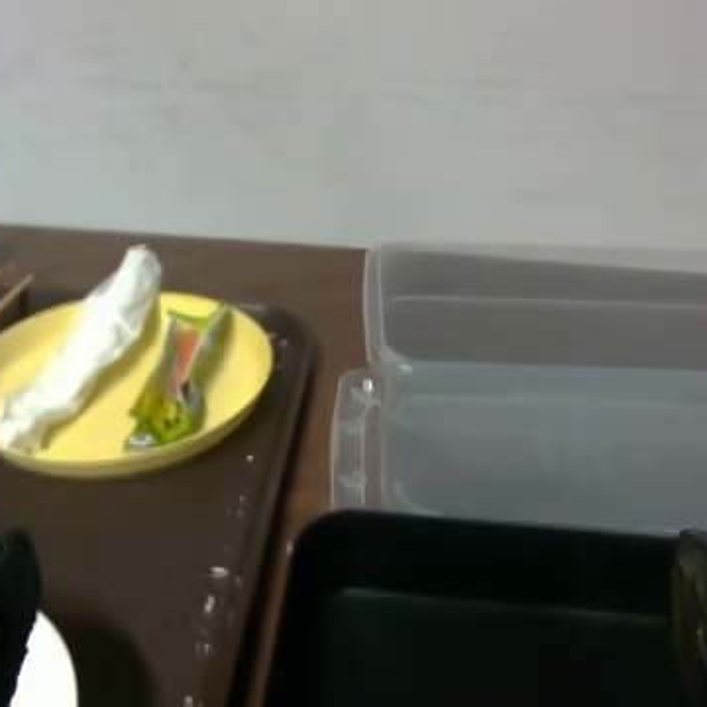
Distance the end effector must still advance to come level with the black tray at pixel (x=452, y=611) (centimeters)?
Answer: I'd say 13.3cm.
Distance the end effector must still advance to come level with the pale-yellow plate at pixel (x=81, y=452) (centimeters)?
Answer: I'd say 22.2cm.
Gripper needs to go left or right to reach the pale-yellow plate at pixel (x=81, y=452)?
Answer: Easy: left.
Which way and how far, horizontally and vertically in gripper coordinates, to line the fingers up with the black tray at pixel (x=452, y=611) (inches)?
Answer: Move 1.8in right and 5.8in down.
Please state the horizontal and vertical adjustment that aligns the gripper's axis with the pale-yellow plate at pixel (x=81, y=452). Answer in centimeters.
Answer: Shift 14.6cm left and 12.5cm down.
